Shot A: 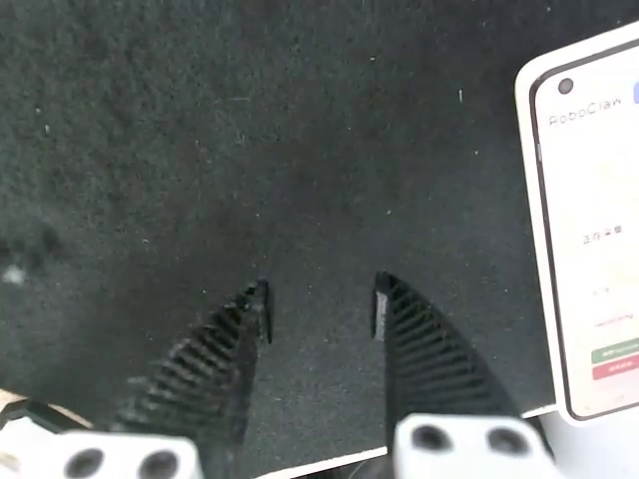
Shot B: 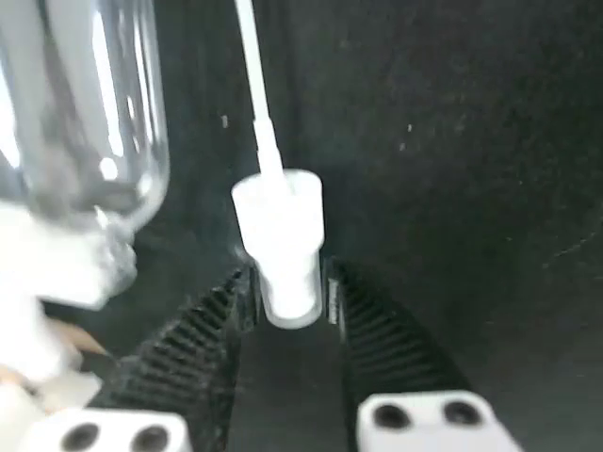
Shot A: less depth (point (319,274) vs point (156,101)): point (156,101)
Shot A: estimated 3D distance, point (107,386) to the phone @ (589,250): 8 inches
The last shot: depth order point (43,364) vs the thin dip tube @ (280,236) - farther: point (43,364)
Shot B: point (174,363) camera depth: 4 inches
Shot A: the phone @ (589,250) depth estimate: 7 inches
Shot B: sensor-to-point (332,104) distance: 5 inches
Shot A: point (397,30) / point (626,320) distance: 6 inches
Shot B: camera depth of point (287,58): 4 inches
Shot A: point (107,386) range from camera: 7 inches
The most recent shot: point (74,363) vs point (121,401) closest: point (121,401)
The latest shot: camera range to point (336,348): 6 inches
